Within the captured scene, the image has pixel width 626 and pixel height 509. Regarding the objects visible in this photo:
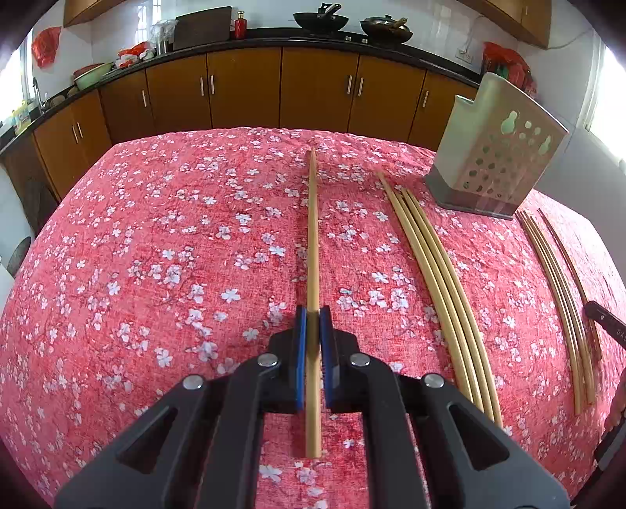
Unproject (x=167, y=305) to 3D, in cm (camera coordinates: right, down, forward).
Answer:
(-8.8, 3.0, 12.6)

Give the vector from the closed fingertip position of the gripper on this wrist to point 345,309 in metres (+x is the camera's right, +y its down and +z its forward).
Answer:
(0.020, -0.003, 0.007)

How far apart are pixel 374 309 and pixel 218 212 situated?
137 millimetres

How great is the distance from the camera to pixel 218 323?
12.3cm

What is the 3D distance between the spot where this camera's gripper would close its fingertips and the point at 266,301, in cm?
2.8

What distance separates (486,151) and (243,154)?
0.803 feet

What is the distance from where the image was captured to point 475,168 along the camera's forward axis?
0.176 m

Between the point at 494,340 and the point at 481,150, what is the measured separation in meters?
0.158

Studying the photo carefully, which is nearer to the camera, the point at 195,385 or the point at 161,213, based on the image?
the point at 195,385

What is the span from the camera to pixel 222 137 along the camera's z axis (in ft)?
0.870

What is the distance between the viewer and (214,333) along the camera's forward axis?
119 mm

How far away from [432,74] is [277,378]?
1479 millimetres

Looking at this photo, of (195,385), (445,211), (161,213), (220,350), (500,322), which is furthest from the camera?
(445,211)

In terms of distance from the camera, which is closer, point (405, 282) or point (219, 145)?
point (405, 282)

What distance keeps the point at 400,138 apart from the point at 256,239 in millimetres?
1407

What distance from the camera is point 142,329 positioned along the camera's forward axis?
0.113 metres

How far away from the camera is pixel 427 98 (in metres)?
1.027

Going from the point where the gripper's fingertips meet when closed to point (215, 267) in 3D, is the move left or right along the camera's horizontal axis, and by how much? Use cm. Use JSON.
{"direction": "left", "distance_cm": 6.2}

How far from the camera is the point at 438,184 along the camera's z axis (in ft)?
0.711

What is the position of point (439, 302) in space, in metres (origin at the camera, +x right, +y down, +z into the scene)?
(0.084, 0.031, 0.141)

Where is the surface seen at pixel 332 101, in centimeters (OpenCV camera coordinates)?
(10.8, -80.9, 107.8)

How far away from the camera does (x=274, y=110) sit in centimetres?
110.0

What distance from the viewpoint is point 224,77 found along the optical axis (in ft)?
3.000

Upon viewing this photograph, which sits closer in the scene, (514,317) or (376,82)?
(514,317)

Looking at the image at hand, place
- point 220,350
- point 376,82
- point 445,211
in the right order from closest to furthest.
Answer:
point 220,350 < point 445,211 < point 376,82

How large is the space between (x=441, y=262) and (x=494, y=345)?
0.248ft

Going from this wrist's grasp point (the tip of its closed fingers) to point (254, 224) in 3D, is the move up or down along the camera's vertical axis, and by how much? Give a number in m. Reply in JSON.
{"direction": "up", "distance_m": 0.057}
